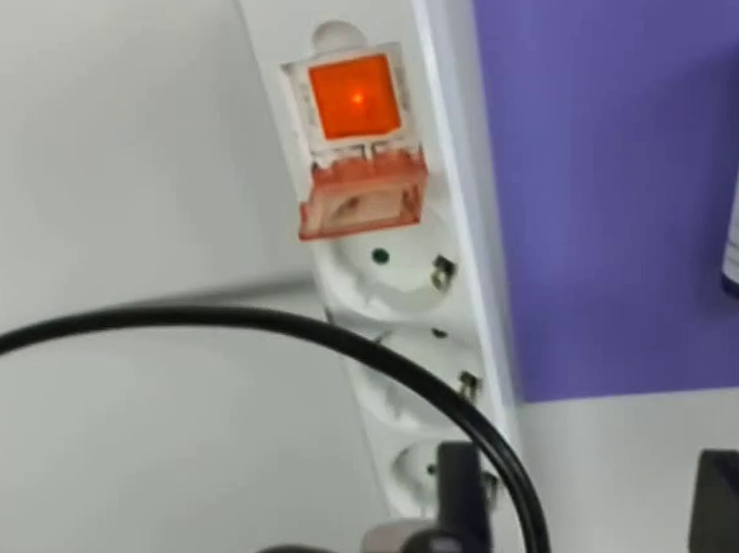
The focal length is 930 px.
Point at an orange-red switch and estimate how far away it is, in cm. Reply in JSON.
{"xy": [354, 95], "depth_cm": 24.8}
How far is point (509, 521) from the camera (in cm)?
31.9
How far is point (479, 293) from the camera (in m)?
0.278
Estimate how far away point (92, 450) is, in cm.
37.5
